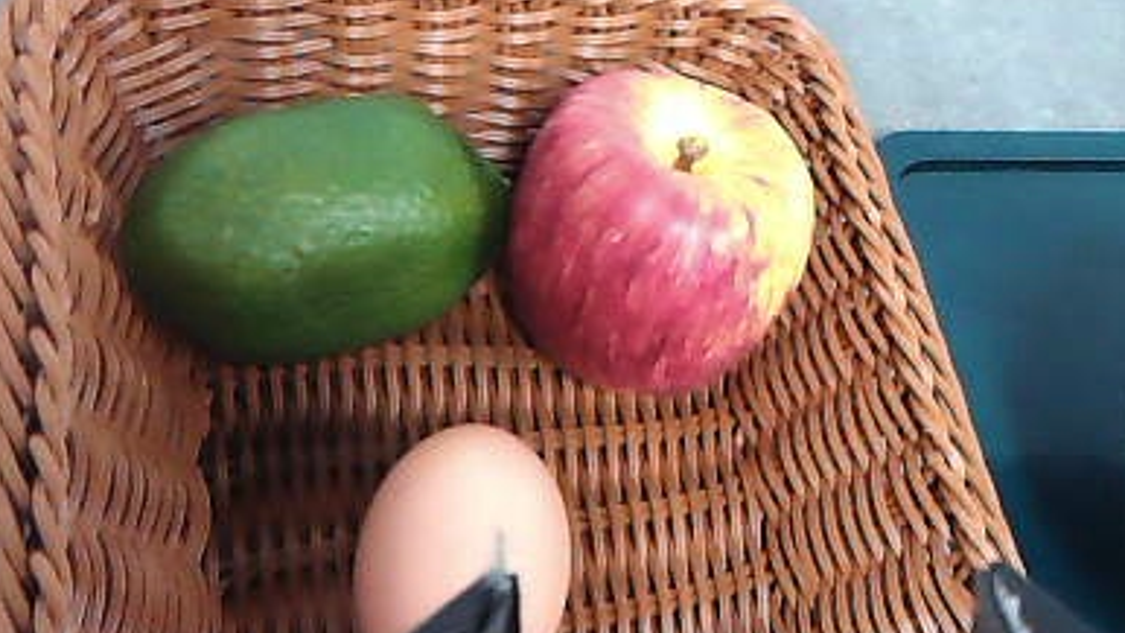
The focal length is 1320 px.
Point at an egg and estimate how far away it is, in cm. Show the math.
Pixel: (467, 509)
Opposite edges: (363, 530), (571, 562)
Span in pixels = √((571 − 363)² + (562 − 530)²) = 210 px
True span ≈ 4.3 cm
Depth = focal length × true span ÷ span in pixels = 1320 × 4.3 ÷ 210 = 27.0 cm
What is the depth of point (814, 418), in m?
0.333
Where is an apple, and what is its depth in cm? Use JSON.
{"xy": [660, 217], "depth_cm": 28.8}
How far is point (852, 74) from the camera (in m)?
0.447
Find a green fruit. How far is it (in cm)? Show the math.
Pixel: (304, 231)
Opposite edges: (125, 266), (505, 190)
Span in pixels = √((505 − 125)² + (266 − 190)²) = 388 px
True span ≈ 8.2 cm
Depth = focal length × true span ÷ span in pixels = 1320 × 8.2 ÷ 388 = 27.9 cm
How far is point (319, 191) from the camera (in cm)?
28.0
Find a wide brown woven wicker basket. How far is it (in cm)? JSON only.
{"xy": [785, 526], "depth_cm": 33.1}
